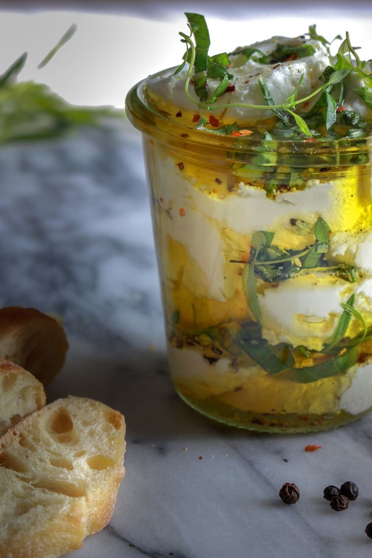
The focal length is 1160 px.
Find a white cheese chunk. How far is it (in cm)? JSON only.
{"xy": [248, 80], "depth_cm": 31.3}
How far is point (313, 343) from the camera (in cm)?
32.5
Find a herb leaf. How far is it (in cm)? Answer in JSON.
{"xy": [200, 52], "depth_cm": 31.9}
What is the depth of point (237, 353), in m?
0.333
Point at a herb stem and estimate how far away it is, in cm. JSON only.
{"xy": [189, 67], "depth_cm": 31.2}
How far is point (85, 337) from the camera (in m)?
0.406
